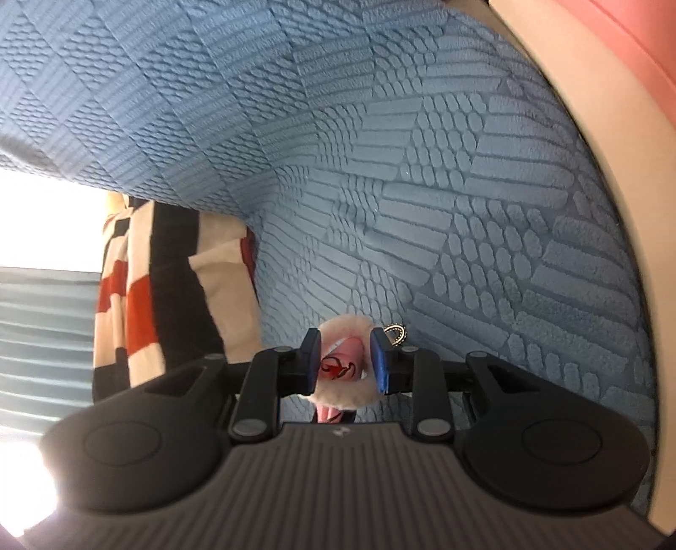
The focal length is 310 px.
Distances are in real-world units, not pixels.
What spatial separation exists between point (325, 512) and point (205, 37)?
275 millimetres

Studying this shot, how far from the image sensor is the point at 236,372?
0.09 metres

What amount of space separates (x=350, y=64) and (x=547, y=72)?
145 mm

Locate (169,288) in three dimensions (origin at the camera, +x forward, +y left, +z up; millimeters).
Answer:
(332, 206, -24)

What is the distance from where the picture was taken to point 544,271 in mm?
123

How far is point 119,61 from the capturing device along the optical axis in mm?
164

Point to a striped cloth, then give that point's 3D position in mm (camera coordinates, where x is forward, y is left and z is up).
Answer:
[169, 288], at (332, 206, -24)

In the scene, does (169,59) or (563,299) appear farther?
(169,59)

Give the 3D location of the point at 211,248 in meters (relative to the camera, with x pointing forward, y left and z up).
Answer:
(0.358, 0.160, 0.024)

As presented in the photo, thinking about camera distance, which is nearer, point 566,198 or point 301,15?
point 566,198

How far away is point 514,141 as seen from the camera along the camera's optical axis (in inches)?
5.34

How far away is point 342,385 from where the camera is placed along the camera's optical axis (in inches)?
4.91

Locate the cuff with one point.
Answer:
[346,334]

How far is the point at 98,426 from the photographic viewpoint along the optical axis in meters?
0.05

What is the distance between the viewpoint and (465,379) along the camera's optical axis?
0.09 metres

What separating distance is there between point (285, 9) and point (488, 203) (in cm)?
18.7

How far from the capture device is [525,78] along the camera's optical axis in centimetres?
13.0

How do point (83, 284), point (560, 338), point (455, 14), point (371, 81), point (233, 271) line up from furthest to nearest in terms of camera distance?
point (83, 284) > point (233, 271) > point (371, 81) > point (455, 14) > point (560, 338)

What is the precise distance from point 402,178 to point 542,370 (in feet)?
0.48
